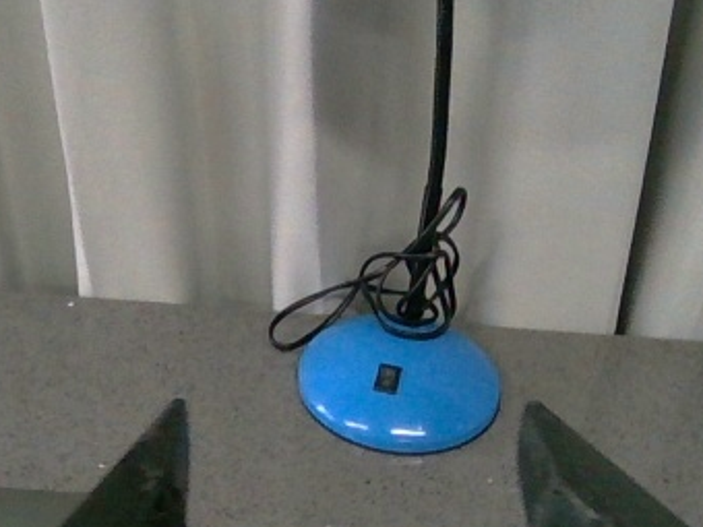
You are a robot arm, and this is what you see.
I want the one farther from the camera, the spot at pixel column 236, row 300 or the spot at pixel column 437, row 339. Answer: The spot at pixel column 236, row 300
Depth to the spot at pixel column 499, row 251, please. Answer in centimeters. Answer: 63.1cm
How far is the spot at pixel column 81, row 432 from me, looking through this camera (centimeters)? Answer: 52.8cm
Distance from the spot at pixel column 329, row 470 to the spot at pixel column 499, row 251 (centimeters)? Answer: 21.7cm
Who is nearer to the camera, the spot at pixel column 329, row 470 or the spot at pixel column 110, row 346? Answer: The spot at pixel column 329, row 470
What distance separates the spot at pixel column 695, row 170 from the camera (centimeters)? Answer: 58.8cm
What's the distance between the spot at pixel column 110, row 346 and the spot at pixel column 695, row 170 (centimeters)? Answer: 43.7cm
